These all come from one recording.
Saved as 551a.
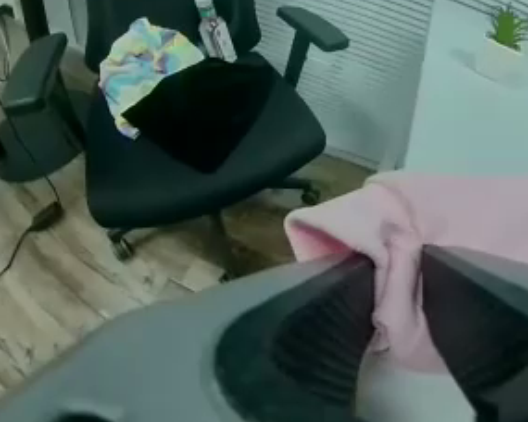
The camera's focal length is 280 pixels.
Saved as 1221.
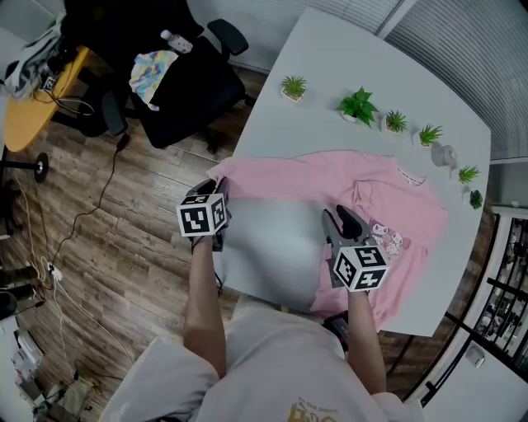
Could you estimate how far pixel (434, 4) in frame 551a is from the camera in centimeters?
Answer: 39.0
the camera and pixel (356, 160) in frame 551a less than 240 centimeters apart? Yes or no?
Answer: Yes.
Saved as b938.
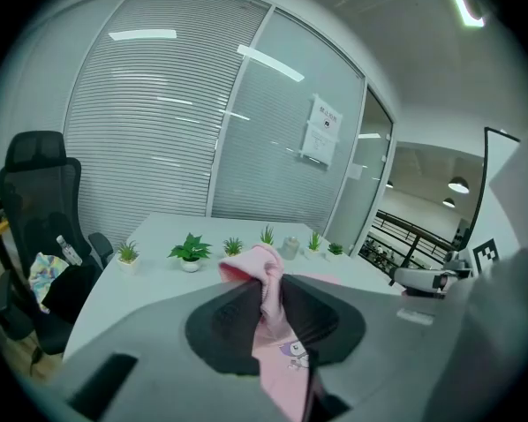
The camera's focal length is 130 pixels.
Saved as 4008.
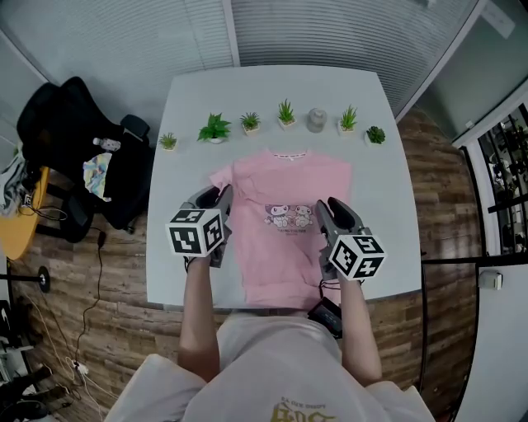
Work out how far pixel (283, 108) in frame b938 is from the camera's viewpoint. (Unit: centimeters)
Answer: 72.4
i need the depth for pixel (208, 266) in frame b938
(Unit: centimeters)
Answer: 38.6
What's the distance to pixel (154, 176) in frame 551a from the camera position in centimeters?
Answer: 56.1
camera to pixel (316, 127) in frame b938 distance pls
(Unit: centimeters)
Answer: 83.2
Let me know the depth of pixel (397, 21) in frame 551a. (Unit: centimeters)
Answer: 59.9
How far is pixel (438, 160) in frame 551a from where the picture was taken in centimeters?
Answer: 15.9
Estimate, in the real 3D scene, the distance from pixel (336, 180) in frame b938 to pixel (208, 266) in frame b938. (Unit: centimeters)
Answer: 119.5
